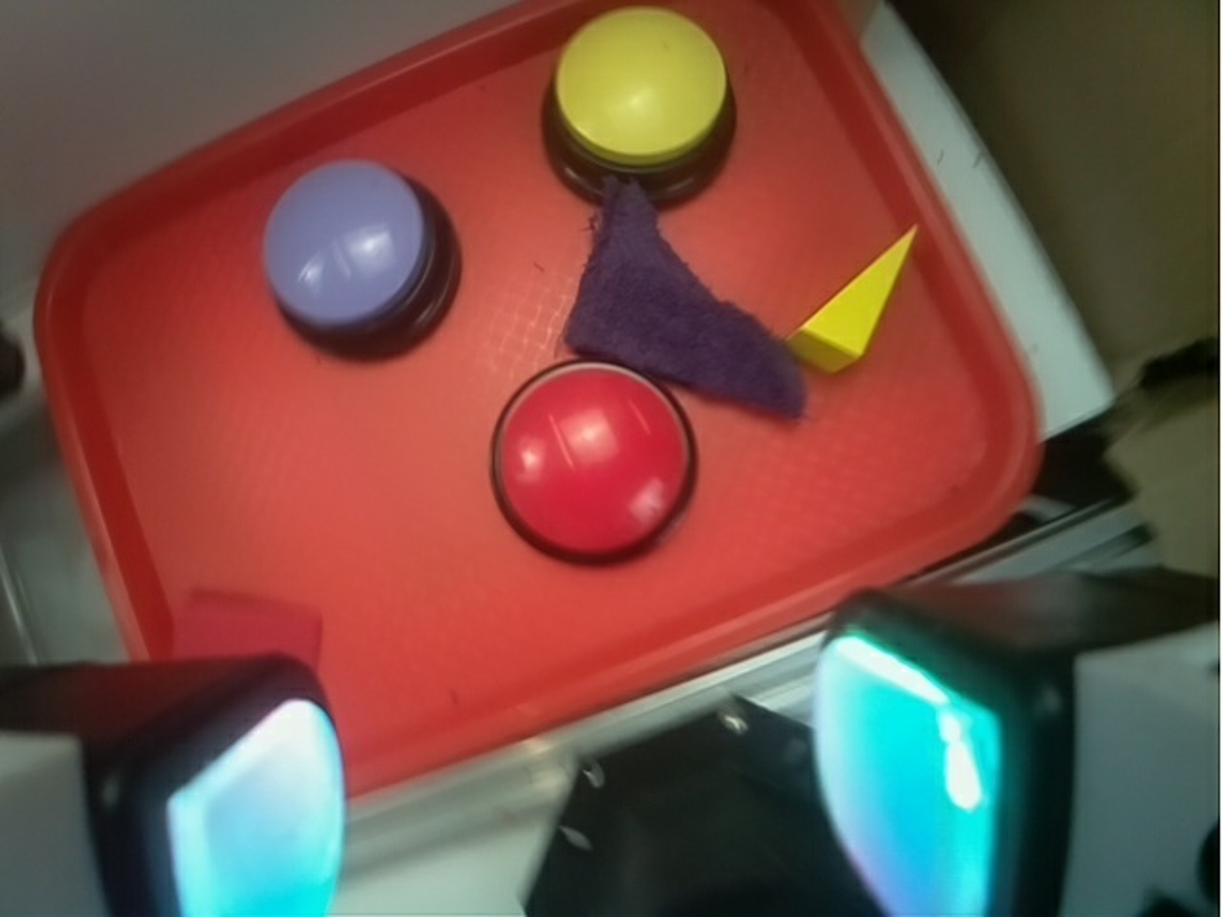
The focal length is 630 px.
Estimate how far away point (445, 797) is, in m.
0.267
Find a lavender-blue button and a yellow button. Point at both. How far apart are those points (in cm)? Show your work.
Lavender-blue button: pixel (350, 243), depth ≈ 26.0 cm
Yellow button: pixel (638, 86), depth ≈ 25.5 cm
Gap across the image ≈ 13.7 cm
Depth gap = 26.0 - 25.5 = 0.5 cm
Total distance = √(gap across the image² + depth gap²) = √(13.7² + 0.5²) = 13.7 cm
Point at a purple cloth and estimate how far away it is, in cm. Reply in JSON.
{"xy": [667, 316], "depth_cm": 26.6}
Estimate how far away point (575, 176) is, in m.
0.278
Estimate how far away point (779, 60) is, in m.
0.291
